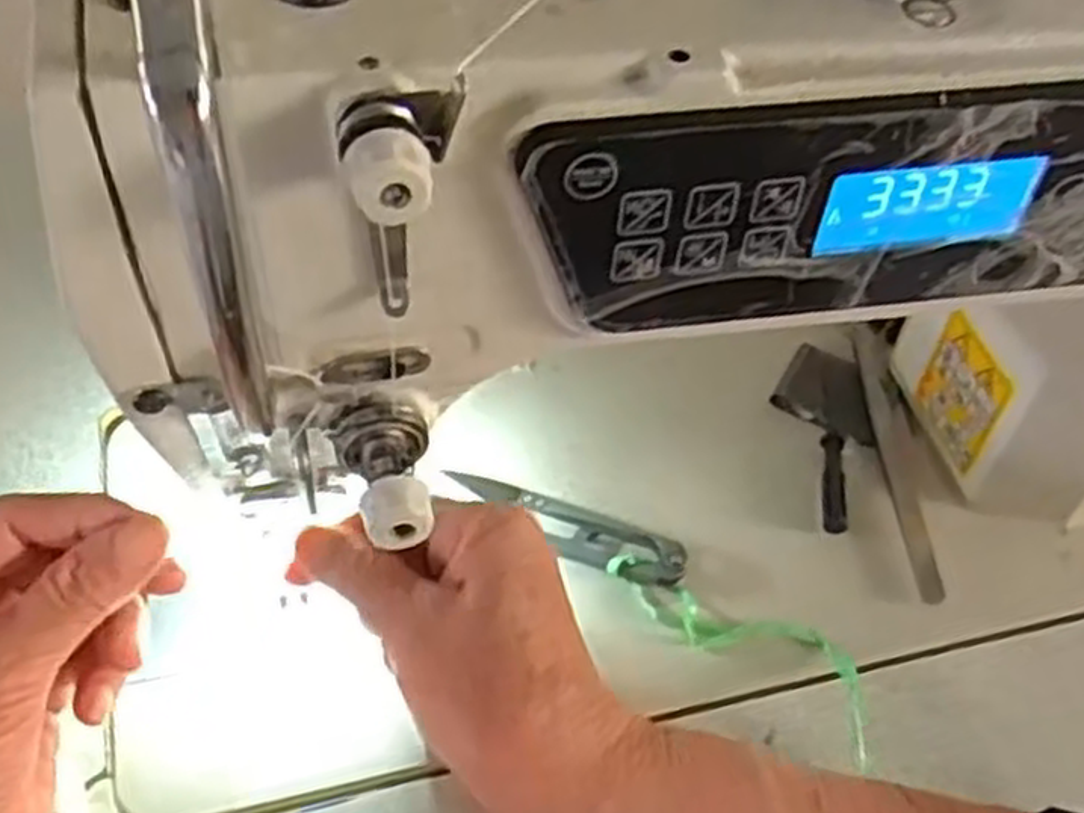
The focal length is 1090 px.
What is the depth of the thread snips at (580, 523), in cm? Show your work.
Edges: (443, 477), (687, 565)
True size ≈ 9.7 cm
Size in pixels = √((687 - 443)² + (565 - 477)²) = 259 px
Depth = focal length · true size / size in pixels = 1090 · 9.7 / 259 = 40.8 cm
